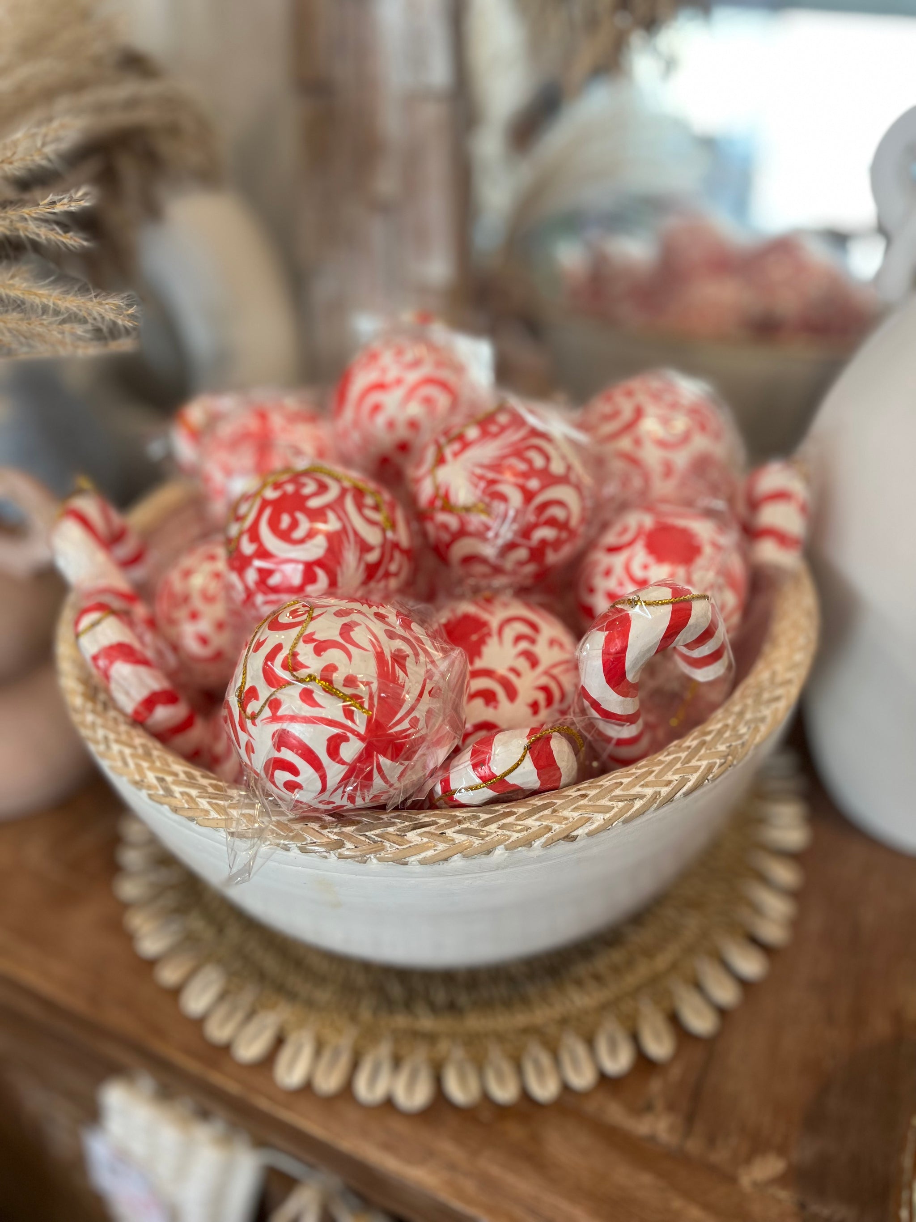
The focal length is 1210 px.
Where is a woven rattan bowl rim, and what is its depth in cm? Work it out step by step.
Pixel: (484, 821)
Edges: (105, 766), (789, 711)
Size in pixels = √((789 − 105)² + (766 − 711)²) = 686 px
Actual size ≈ 25.7 cm
Distance from the camera = focal length × actual size / size in pixels = 1210 × 25.7 / 686 = 45.3 cm
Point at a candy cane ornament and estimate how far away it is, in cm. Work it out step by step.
Pixel: (633, 653)
Edges: (591, 726), (697, 594)
Size in pixels = √((697 − 591)² + (726 − 594)²) = 169 px
Actual size ≈ 6.2 cm
Distance from the camera = focal length × actual size / size in pixels = 1210 × 6.2 / 169 = 44.4 cm
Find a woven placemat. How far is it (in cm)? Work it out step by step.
Pixel: (477, 1006)
Edges: (183, 1006), (784, 942)
Size in pixels = √((784 − 183)² + (1006 − 942)²) = 604 px
Actual size ≈ 28.3 cm
Distance from the camera = focal length × actual size / size in pixels = 1210 × 28.3 / 604 = 56.7 cm
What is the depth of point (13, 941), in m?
0.60
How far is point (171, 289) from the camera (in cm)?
77.6
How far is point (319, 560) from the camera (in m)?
0.48
